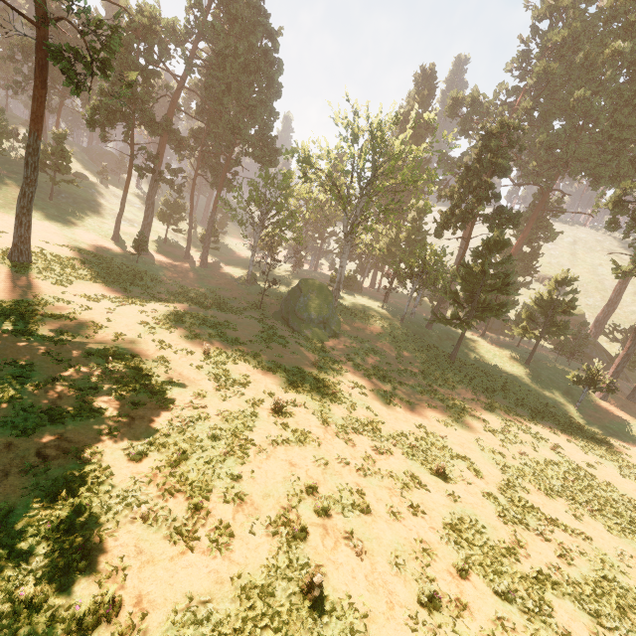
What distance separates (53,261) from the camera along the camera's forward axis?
86.0 feet

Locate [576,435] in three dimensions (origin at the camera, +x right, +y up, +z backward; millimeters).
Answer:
(21636, -9842, -26578)

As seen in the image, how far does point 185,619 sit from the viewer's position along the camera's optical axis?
7.34 m

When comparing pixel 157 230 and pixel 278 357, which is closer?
pixel 278 357

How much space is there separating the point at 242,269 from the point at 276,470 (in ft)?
133

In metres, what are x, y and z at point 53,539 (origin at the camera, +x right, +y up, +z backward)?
(-6.62, -5.53, -7.95)

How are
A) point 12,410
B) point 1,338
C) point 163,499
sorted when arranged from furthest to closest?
point 1,338 > point 12,410 > point 163,499

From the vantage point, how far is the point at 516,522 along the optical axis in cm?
1445

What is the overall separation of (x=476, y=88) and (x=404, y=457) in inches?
2269

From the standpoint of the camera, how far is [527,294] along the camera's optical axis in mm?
68375

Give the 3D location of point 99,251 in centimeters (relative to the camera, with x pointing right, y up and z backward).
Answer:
(-2294, 695, -3344)

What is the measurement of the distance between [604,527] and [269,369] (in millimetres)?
19688

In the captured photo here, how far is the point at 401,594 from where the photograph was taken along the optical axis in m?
9.47

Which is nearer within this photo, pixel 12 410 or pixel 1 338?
pixel 12 410

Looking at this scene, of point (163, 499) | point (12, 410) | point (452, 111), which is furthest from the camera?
point (452, 111)

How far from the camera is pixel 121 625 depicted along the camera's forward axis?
6941mm

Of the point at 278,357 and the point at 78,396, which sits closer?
the point at 78,396

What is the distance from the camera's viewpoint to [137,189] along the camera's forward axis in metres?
72.6

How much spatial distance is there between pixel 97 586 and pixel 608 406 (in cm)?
4529

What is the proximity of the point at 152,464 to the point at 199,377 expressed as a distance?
6656 millimetres

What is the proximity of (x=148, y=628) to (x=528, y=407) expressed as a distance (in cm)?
3310

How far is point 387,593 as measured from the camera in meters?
9.36

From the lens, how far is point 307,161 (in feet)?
103
